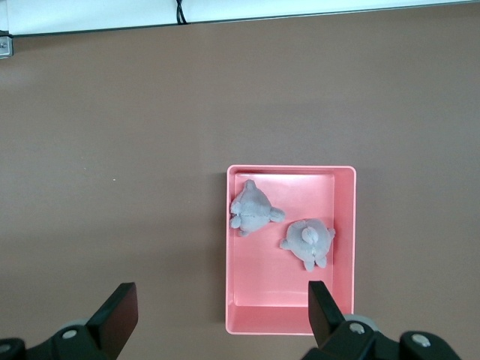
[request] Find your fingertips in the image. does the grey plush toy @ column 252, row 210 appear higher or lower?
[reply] Higher
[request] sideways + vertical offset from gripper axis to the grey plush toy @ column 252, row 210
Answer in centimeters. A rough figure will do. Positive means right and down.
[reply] [4, 4]
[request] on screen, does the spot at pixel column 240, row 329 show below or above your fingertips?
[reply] Below
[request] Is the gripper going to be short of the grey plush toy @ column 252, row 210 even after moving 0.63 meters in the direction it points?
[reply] No
